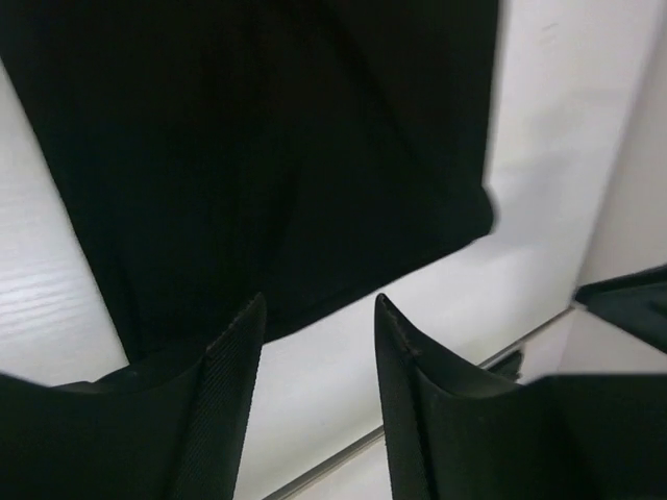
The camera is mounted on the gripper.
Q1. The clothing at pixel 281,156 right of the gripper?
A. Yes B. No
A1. B.

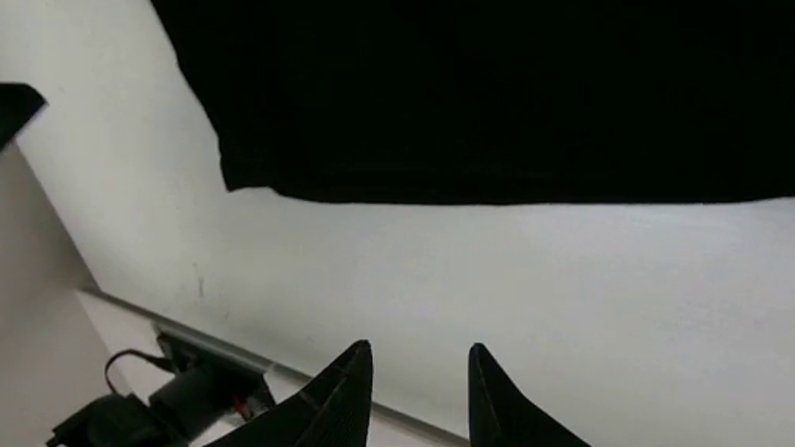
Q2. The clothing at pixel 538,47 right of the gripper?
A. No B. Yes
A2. B.

